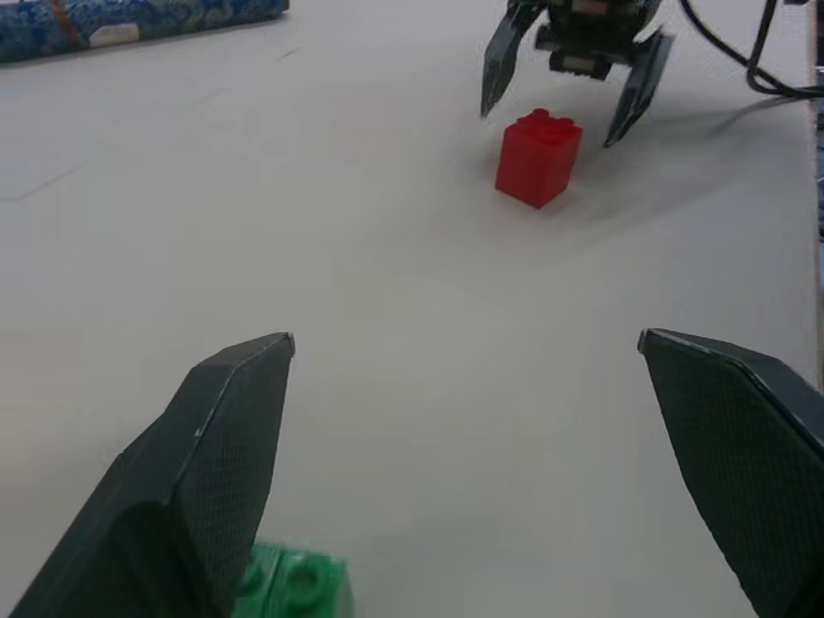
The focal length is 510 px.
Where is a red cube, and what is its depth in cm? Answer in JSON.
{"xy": [538, 151], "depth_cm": 25.4}
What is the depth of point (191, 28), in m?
0.46
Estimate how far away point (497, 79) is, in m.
0.29
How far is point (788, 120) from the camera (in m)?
0.34
